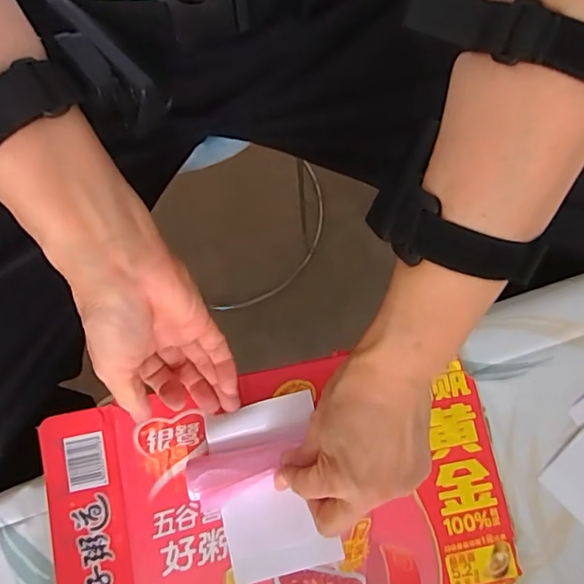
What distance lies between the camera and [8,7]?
27.8 cm

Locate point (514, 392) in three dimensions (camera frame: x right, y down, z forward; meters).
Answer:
(0.170, 0.078, 0.390)

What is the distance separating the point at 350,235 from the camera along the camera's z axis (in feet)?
2.862

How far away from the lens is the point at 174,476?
38.0cm

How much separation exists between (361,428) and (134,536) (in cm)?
19.6

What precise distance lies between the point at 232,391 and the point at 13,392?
162mm

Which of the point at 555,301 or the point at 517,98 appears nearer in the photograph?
the point at 517,98

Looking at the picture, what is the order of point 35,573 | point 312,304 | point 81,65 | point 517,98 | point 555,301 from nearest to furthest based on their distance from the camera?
point 517,98, point 81,65, point 35,573, point 555,301, point 312,304

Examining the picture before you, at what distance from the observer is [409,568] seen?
1.160ft

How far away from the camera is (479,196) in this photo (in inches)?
9.11

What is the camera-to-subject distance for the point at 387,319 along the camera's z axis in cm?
27.4

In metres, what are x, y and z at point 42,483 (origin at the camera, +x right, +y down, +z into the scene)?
(-0.180, 0.140, 0.382)

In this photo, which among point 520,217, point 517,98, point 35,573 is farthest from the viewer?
point 35,573

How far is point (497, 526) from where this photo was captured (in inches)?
14.11

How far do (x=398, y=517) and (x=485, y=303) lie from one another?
0.186 m

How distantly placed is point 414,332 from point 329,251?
62.5 cm

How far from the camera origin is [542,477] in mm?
370

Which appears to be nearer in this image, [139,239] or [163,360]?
[139,239]

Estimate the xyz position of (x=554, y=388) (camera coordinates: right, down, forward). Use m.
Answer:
(0.202, 0.075, 0.391)

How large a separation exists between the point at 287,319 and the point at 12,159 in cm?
61.8

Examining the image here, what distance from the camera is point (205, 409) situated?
375 mm

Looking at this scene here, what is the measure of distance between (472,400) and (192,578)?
241 mm

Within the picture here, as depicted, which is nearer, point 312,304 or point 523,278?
point 523,278
